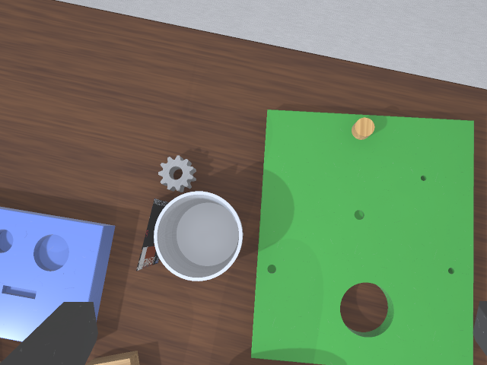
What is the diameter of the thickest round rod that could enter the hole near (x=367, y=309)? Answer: 43 millimeters.
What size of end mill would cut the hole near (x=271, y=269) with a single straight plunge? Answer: 7 millimeters.
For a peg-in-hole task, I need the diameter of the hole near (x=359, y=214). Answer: 8 millimeters.
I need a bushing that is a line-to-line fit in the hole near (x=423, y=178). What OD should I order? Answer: 5 millimeters.
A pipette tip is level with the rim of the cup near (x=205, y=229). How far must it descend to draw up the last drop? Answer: 50 millimeters.
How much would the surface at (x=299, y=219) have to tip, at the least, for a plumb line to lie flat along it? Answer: 90°.
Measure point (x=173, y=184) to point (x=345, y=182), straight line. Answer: 146 millimeters.
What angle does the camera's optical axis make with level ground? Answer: 83°.
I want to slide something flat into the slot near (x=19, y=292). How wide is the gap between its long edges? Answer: 7 millimeters.
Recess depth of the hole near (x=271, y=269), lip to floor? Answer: 6 millimeters.
